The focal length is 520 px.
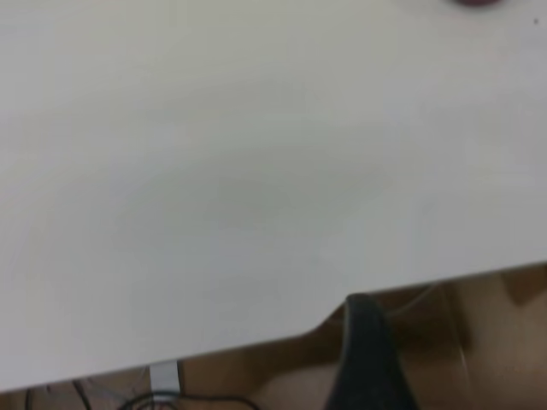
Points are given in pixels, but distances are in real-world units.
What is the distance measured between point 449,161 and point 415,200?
0.172ft

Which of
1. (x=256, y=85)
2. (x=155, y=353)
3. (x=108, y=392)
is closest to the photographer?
(x=155, y=353)

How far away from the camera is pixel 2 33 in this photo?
0.53 m

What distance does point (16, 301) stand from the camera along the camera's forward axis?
44.8cm

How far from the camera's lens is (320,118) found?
50.6 cm

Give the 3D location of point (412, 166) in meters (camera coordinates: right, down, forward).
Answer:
(0.125, -0.042, 0.492)

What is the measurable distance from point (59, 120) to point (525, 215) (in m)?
0.44

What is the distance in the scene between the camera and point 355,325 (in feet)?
0.35

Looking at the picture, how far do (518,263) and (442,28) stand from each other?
9.80 inches

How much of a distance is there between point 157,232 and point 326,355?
676 millimetres

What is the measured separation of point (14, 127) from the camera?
0.50 meters

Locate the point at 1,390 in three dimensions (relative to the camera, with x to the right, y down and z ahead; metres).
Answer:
(-0.223, 0.145, 0.424)

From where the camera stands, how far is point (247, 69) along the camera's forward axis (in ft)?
1.71

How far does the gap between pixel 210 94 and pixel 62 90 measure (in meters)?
0.14

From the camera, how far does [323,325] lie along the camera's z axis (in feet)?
1.48

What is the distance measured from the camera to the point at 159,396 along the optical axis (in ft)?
3.40

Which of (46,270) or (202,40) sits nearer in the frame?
(46,270)

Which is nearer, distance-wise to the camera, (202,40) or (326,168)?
(326,168)

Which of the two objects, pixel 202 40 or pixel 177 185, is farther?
pixel 202 40

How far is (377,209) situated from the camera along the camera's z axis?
0.48 m

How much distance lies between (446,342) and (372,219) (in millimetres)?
731

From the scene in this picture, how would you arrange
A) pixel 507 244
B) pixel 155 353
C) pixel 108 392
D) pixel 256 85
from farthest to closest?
pixel 108 392, pixel 256 85, pixel 507 244, pixel 155 353

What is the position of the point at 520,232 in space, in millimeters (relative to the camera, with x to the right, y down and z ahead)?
(216, 19, 472)
